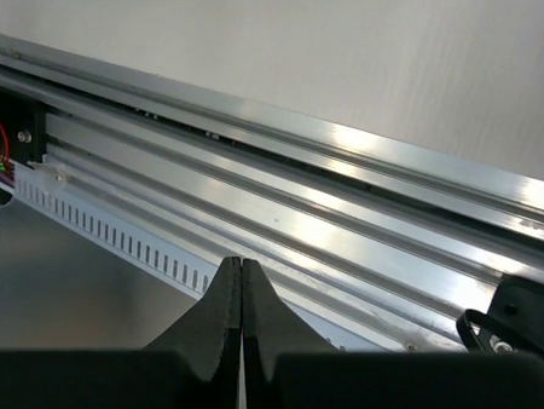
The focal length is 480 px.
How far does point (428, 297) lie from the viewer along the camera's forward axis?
29.0 cm

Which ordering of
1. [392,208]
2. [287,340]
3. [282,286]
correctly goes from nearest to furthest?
1. [287,340]
2. [392,208]
3. [282,286]

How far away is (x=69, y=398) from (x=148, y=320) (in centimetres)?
43.2

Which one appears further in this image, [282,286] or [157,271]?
[157,271]

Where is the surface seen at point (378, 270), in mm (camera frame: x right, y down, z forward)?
(67, 42, 303)

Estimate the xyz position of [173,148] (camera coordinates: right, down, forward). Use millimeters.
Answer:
(-78, -44, 370)

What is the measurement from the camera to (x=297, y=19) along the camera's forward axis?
11.44 inches

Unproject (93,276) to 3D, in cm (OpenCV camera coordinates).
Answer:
(-18.1, 7.3, 47.1)

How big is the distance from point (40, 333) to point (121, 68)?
0.357 meters

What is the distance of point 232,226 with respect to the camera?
14.04 inches

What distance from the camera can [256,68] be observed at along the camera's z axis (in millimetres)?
313

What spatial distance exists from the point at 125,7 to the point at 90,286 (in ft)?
0.899

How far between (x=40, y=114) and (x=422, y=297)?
0.378 meters

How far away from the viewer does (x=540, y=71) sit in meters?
0.233

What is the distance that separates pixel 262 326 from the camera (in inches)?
3.60

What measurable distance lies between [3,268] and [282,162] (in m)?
0.432

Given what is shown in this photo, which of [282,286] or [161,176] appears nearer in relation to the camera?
[282,286]

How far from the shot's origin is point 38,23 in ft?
1.384

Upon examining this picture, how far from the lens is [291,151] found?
12.82 inches

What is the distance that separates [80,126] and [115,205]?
0.080 metres

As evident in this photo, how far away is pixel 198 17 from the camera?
0.328 metres

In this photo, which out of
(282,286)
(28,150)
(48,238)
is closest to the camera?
(282,286)

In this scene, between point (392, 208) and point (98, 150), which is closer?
point (392, 208)
